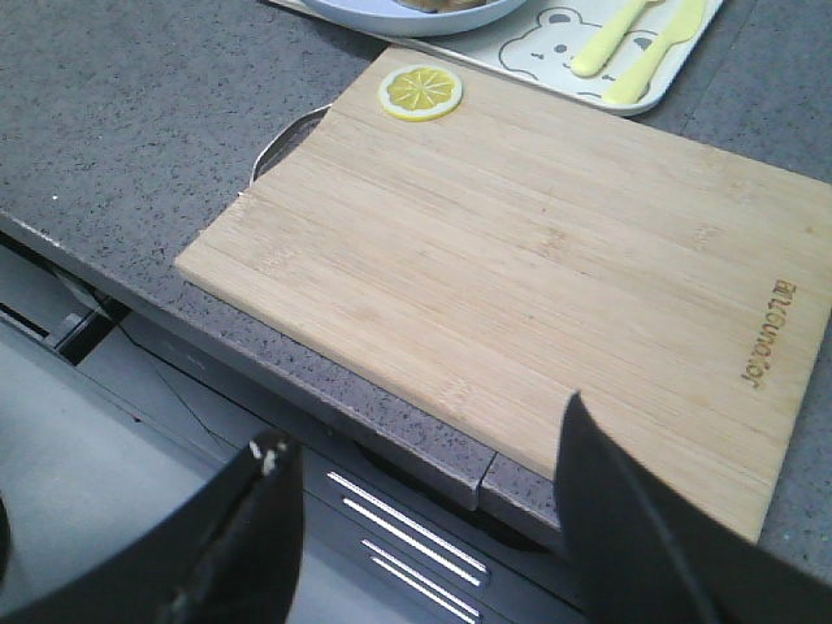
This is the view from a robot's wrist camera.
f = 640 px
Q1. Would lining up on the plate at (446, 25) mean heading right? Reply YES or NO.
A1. YES

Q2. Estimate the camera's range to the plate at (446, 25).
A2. approx. 46.5 centimeters

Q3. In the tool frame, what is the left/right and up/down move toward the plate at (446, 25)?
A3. 1.9 centimeters to the right, 9.1 centimeters up

